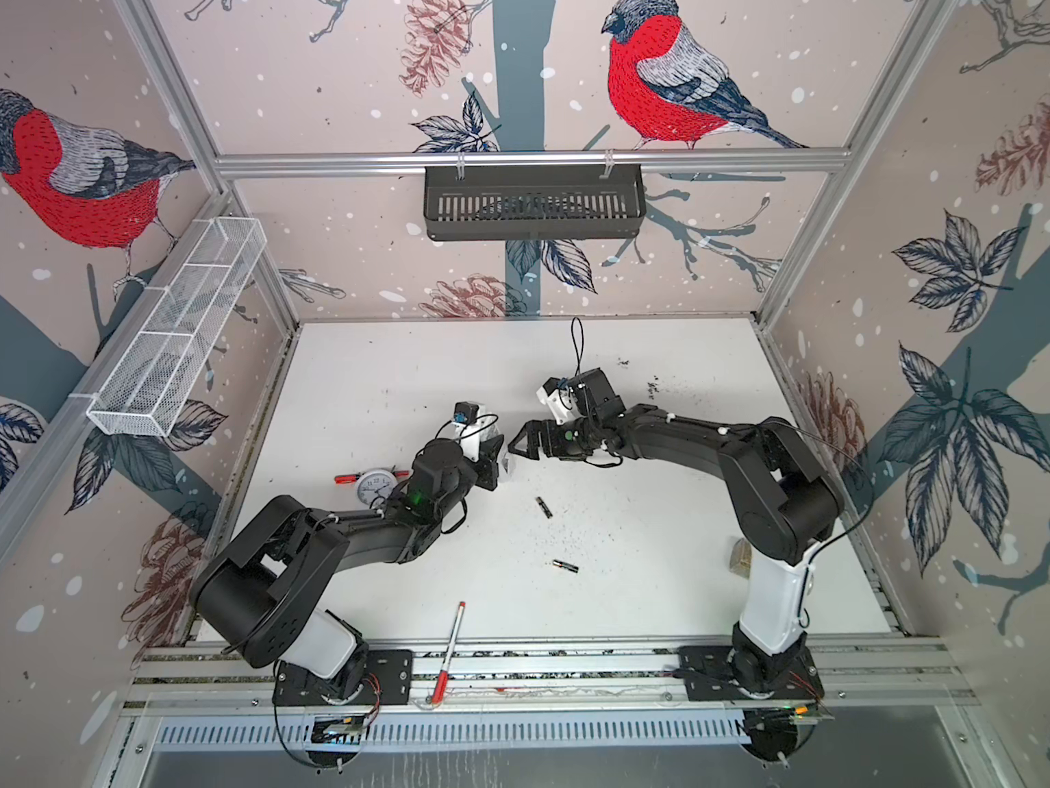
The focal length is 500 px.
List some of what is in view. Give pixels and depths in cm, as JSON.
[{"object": "white wire mesh shelf", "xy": [196, 305], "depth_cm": 84.4}]
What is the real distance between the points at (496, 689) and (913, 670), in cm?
63.4
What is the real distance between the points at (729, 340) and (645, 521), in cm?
53.8
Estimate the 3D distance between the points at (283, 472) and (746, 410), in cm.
96.8
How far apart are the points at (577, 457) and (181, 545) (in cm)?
71.3
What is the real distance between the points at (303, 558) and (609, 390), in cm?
50.6
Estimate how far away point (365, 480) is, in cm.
92.9
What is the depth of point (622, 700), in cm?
72.9
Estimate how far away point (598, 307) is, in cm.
126.7
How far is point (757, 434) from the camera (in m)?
0.562
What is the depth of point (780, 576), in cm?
55.3
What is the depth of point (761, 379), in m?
1.132
